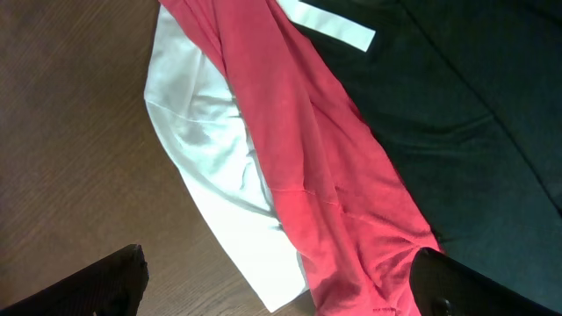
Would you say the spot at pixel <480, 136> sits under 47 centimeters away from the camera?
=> yes
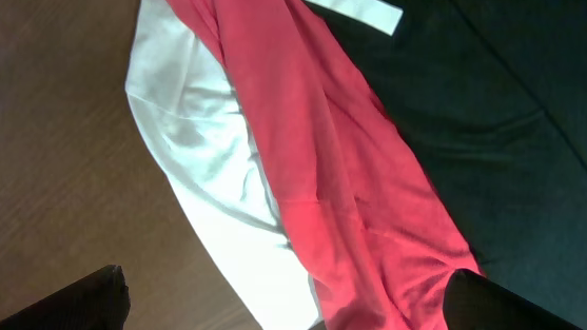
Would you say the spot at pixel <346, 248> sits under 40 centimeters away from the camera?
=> yes
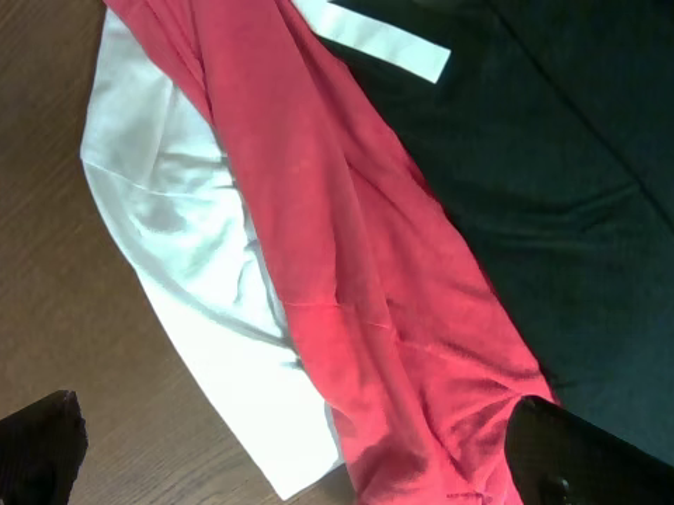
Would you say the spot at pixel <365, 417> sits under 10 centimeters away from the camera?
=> no
